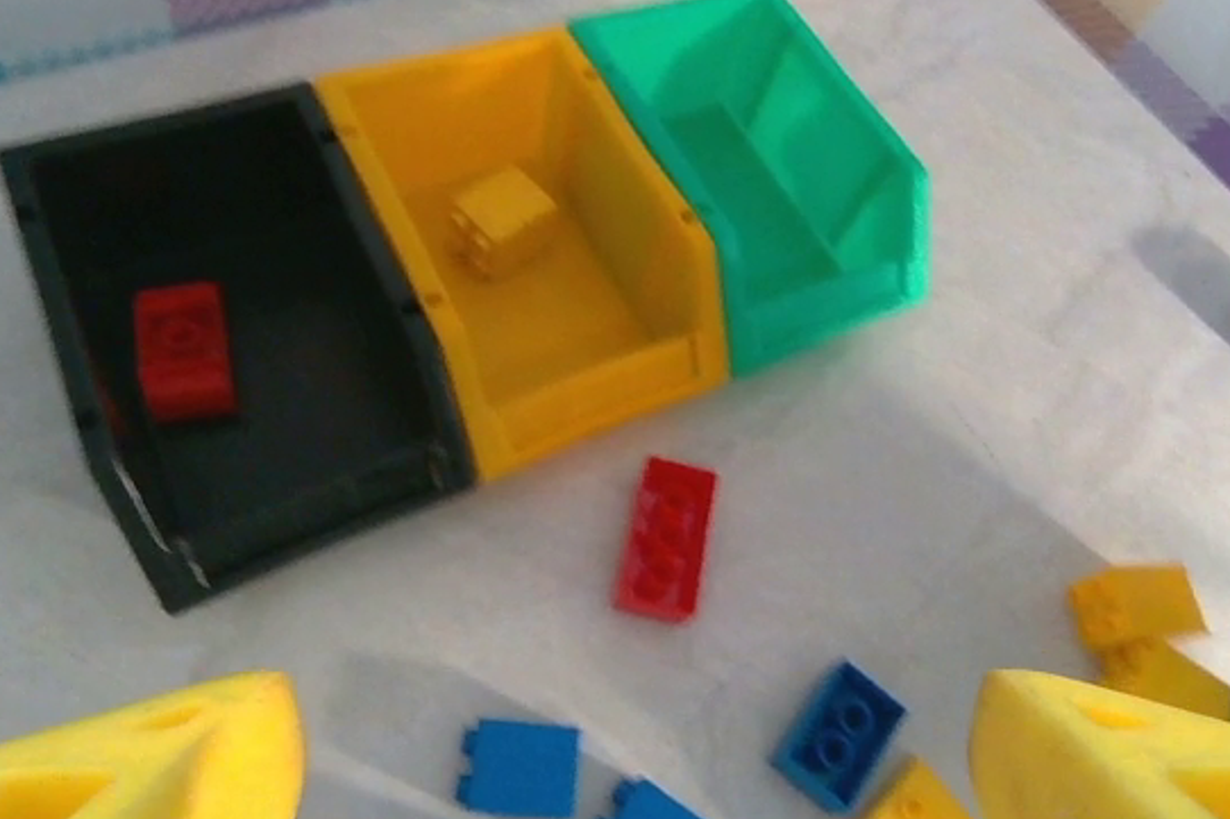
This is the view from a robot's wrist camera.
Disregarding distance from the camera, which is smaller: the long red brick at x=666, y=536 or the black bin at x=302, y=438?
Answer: the long red brick
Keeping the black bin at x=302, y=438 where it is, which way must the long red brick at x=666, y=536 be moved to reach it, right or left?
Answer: left
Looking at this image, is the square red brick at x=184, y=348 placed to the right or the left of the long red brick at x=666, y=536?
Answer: left
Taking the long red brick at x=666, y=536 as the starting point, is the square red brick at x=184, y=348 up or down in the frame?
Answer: up
